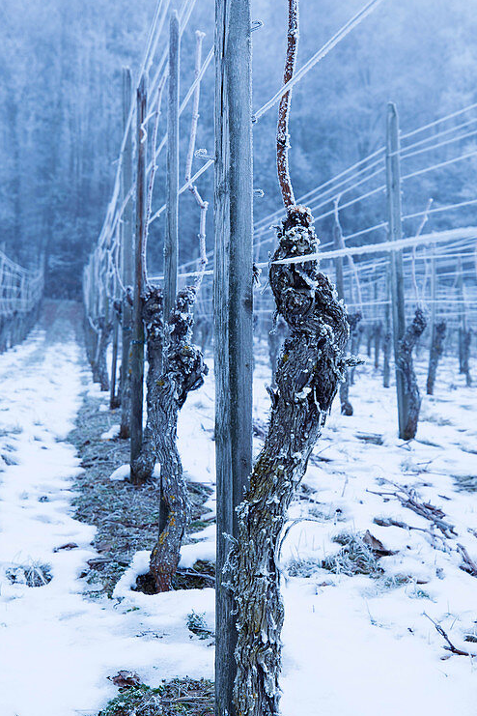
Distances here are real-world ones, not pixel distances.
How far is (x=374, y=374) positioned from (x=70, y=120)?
3590cm

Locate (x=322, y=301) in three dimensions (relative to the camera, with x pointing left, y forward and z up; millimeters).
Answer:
(-197, 1316, 128)

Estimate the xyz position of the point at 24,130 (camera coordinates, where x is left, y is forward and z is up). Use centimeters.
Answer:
(1520, 4353, 1609)

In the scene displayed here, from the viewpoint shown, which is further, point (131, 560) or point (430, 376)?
point (430, 376)

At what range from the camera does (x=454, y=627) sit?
2.37 meters

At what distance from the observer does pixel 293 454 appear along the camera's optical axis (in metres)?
1.29

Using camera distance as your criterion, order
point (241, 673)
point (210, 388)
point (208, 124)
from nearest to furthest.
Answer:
point (241, 673) < point (210, 388) < point (208, 124)

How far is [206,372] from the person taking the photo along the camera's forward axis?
3095 millimetres

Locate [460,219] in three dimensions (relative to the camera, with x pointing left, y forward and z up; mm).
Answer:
(-14522, 36905, 8979)

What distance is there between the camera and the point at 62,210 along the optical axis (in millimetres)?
41772

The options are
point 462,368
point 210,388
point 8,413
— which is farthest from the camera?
point 462,368

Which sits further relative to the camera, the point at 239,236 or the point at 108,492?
the point at 108,492

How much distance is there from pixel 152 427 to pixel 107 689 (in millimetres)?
1573

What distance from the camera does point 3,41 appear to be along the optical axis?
47319 millimetres

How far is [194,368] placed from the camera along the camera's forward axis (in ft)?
10.5

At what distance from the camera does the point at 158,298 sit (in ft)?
15.2

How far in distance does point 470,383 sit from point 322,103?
35.4 m

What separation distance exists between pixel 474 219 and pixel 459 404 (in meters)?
31.2

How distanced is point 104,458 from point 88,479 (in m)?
0.75

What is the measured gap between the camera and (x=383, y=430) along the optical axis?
7.46m

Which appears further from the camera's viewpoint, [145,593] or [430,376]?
[430,376]

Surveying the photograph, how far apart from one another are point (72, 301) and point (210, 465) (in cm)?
3900

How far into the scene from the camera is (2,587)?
2.85 meters
